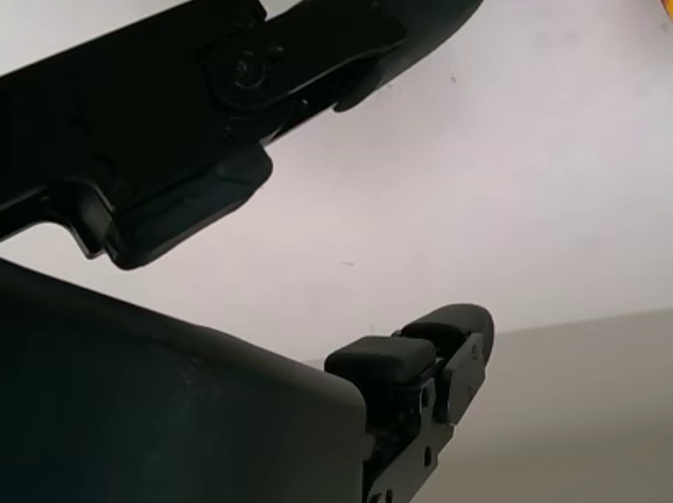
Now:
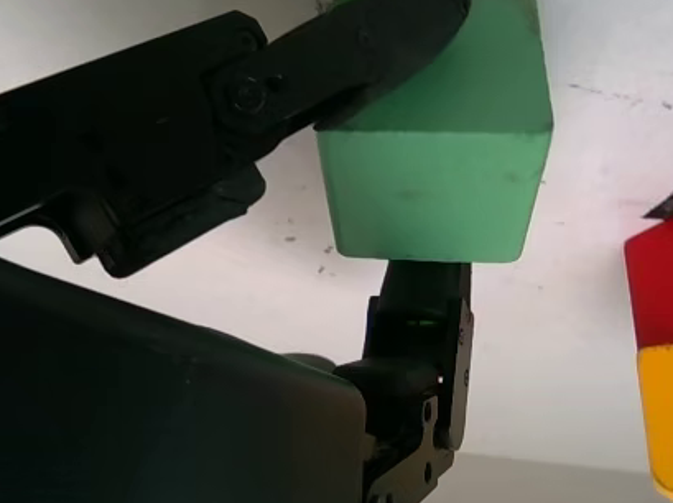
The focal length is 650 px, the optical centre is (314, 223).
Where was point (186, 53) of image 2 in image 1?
on the gripper
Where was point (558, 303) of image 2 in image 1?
[597, 54]
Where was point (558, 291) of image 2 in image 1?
[592, 37]
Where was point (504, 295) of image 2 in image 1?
[546, 61]
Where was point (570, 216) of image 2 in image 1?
out of view
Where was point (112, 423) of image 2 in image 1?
on the gripper
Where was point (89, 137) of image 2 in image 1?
on the gripper
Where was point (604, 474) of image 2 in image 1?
out of view
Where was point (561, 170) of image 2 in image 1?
out of view
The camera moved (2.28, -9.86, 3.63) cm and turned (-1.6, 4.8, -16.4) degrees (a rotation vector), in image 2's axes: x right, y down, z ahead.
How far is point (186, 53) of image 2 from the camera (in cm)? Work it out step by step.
In image 1: it moves with the camera, so can't triangulate
Estimated depth ≈ 8.9 cm
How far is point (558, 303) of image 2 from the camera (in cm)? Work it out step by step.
In image 1: (597, 54)
Lens distortion: small
Corrected for the turn = (597, 54) rotated by (1.6, -4.8, 16.4) degrees = (574, 118)
Disparity in y = 118 - 303 = -185 px
Pixels from centre = 118 - 223 = -105 px
Depth = (focal length · move down - pixels from centre · move ahead) / disparity = (650 · (-9.86) - (-105) · 3.63) / (-185) = (-6409 - (-381.15)) / (-185) = -6027.85 / (-185) = 32.6 cm
